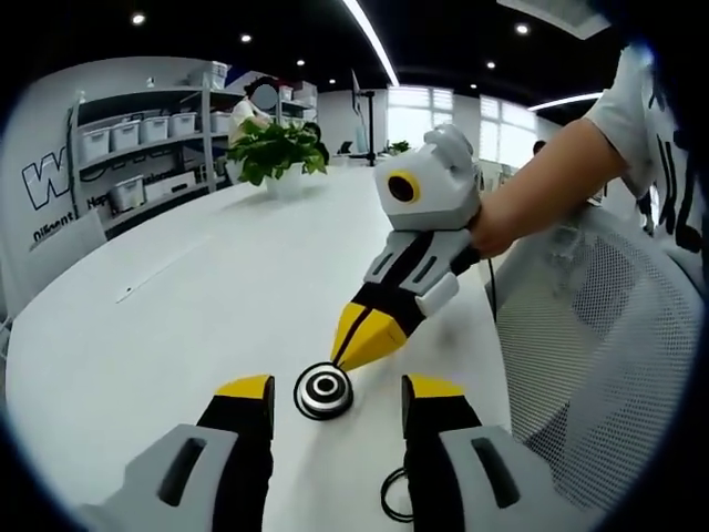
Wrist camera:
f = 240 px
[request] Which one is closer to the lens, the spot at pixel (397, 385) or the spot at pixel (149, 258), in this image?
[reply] spot at pixel (397, 385)
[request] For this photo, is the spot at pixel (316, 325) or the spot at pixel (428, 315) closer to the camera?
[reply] spot at pixel (428, 315)
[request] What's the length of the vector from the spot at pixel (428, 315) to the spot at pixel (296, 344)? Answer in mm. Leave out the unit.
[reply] 144
